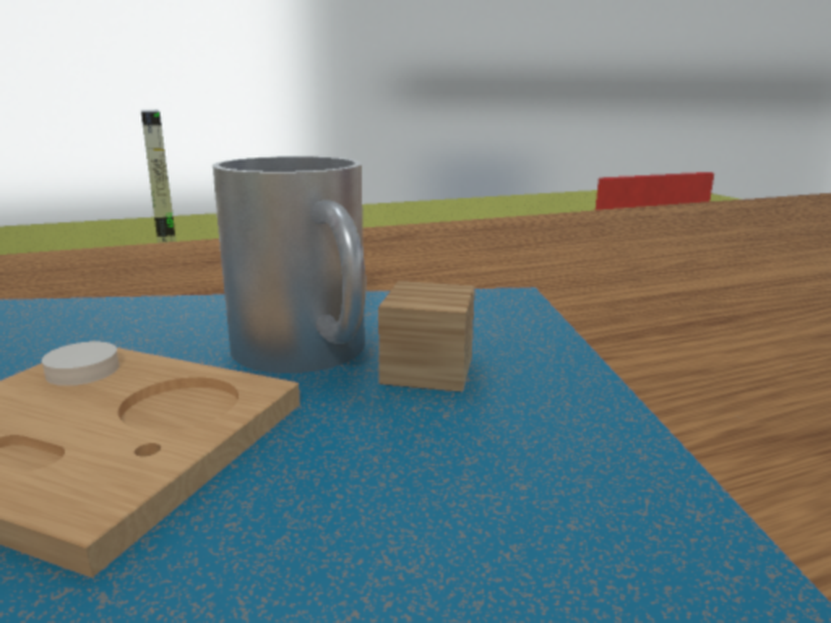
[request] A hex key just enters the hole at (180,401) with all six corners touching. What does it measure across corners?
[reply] 46 millimeters
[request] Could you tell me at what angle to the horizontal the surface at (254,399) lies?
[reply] 0°
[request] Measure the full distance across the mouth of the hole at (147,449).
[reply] 9 millimeters
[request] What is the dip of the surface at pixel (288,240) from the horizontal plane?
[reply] 90°
